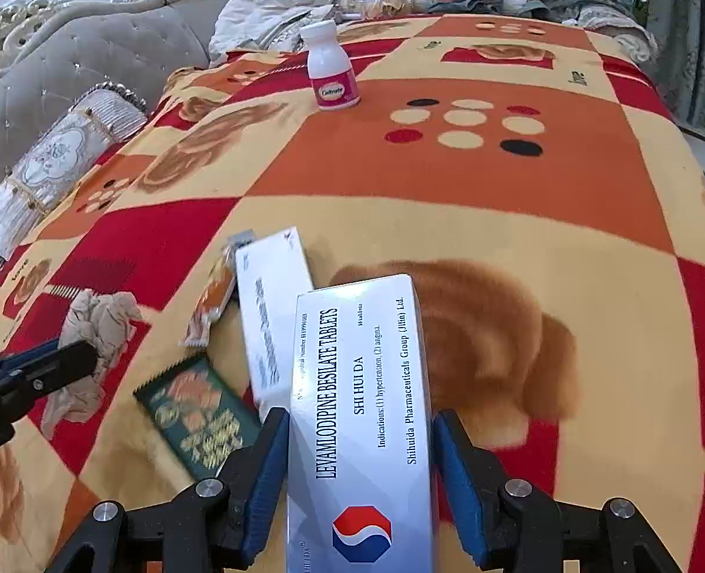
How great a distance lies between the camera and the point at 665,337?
141 mm

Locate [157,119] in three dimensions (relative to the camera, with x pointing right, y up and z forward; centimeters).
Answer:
(-46.1, 41.3, 71.7)

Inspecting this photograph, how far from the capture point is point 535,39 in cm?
50.0

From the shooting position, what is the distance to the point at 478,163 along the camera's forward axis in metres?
0.261

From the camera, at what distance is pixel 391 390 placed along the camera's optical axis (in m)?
0.099

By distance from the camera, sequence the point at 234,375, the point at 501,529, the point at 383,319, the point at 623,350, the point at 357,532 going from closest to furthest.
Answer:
1. the point at 501,529
2. the point at 357,532
3. the point at 383,319
4. the point at 623,350
5. the point at 234,375

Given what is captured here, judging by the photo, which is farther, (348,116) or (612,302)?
(348,116)

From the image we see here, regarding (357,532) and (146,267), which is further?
(146,267)

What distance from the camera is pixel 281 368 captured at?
0.145 metres

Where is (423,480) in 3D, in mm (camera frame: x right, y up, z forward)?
(19, -50, 84)

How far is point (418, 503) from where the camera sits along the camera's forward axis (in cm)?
8.1

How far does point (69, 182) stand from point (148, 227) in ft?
2.322

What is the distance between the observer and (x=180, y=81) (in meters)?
0.851

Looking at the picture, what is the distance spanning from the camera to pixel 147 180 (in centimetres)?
41.3

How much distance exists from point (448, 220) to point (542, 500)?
19.0cm

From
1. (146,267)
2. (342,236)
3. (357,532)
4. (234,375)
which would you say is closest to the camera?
(357,532)

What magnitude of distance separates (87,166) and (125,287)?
0.784m

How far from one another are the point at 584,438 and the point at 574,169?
0.208 metres

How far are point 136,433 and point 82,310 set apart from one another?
0.283 feet

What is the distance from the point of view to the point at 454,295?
0.626ft

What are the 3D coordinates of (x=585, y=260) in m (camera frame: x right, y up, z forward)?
(0.138, 0.019, 0.184)

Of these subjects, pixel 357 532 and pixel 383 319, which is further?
pixel 383 319

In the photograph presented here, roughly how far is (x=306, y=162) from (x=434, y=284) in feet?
0.606
